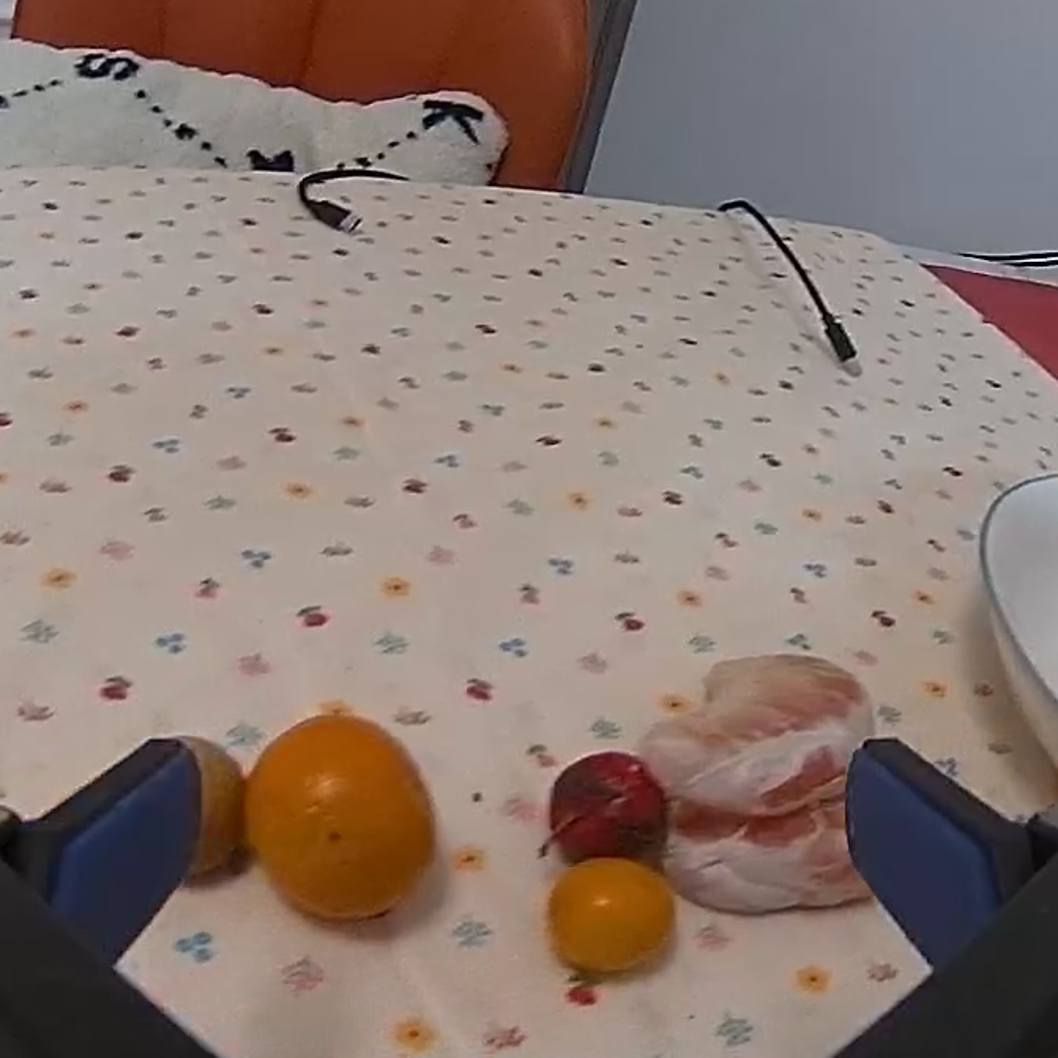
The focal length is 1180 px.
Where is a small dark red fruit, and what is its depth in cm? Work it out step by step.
Location: (610, 806)
Opposite edges: (547, 810), (665, 805)
Size in the image = sqrt((665 - 547)**2 + (810 - 805)**2) = 118 px
Actual size ~ 2.5 cm
Depth = focal length * actual size / size in the image = 1180 * 2.5 / 118 = 25.0 cm
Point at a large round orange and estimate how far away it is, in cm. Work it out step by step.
Location: (338, 814)
Opposite edges: (281, 733), (397, 907)
Size in the image = sqrt((397 - 281)**2 + (907 - 733)**2) = 209 px
Actual size ~ 4.0 cm
Depth = focal length * actual size / size in the image = 1180 * 4.0 / 209 = 22.6 cm
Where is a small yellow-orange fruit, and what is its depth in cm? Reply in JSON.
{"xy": [610, 912], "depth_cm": 21.9}
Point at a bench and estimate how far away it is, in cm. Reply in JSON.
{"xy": [68, 434], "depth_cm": 33.7}
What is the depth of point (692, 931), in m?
0.241
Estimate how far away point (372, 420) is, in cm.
38.6
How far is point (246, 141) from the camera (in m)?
0.851
